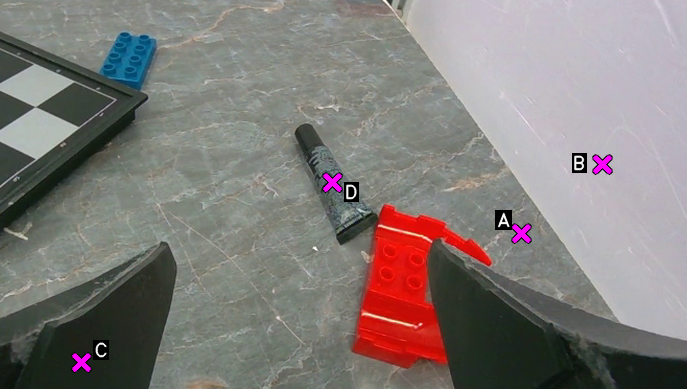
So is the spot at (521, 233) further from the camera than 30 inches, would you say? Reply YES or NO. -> NO.
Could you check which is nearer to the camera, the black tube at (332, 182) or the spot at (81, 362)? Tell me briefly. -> The spot at (81, 362) is nearer the lens.
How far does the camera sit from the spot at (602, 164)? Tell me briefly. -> The camera is 14.1 inches from the spot at (602, 164).
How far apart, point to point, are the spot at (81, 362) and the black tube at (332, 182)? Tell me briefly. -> Looks like 8.9 inches.
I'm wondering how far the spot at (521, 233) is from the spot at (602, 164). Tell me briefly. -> It's about 3.5 inches.
